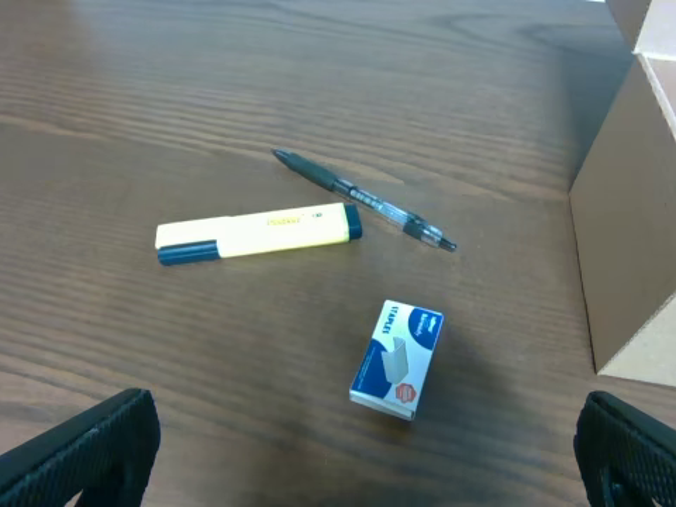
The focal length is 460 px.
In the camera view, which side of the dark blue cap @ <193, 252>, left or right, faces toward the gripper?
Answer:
Right.
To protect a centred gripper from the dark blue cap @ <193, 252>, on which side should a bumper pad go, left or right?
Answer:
Left.
